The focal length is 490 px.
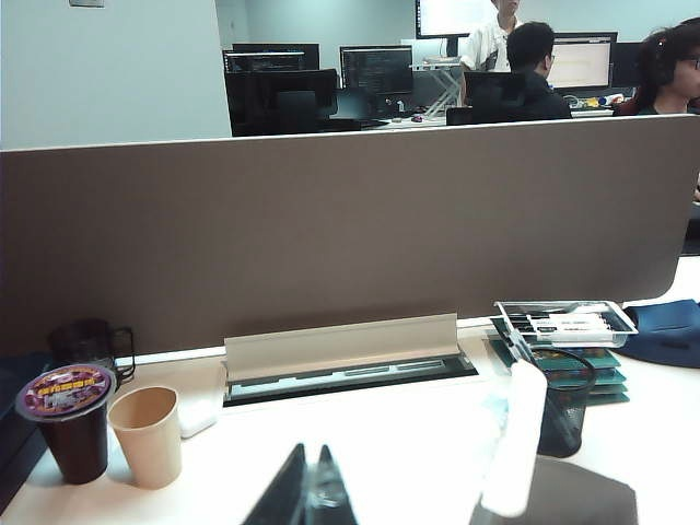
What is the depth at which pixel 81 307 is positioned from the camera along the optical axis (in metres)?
0.728

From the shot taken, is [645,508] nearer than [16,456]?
Yes

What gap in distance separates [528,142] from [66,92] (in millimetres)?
1683

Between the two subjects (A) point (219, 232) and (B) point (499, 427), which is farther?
(A) point (219, 232)

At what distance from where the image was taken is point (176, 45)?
1.904 m

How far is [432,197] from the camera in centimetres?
75.0

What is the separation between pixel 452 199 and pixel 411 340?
0.235 m

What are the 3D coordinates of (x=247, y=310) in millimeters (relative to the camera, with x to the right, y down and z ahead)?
(-174, 72, 773)

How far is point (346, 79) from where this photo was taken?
3598 mm

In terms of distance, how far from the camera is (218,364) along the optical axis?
787 mm

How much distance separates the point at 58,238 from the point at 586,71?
4.140 metres

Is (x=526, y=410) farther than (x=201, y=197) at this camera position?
No

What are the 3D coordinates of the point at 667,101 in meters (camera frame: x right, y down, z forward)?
(1.111, -0.587, 1.796)

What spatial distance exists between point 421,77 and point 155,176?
3306 millimetres

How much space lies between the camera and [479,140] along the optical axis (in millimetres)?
729

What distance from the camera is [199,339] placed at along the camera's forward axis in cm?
78.0

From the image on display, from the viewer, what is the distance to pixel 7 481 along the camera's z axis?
0.539m
